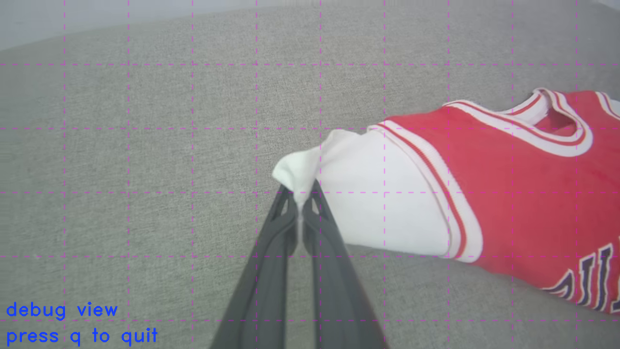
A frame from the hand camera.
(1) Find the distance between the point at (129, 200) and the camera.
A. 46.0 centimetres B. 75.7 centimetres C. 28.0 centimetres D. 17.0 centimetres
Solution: D
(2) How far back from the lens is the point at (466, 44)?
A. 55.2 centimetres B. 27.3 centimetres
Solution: B
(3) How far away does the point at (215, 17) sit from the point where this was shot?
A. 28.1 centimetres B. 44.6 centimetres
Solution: A
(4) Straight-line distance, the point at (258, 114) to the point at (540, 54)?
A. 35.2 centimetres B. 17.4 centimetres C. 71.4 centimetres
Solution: A
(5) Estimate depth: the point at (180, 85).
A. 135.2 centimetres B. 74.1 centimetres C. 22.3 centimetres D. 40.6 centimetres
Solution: C
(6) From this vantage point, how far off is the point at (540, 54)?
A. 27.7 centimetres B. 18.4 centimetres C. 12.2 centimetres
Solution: A
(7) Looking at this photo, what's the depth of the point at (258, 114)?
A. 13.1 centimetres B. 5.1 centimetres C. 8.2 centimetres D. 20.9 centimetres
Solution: D
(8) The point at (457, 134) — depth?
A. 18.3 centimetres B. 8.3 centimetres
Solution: A
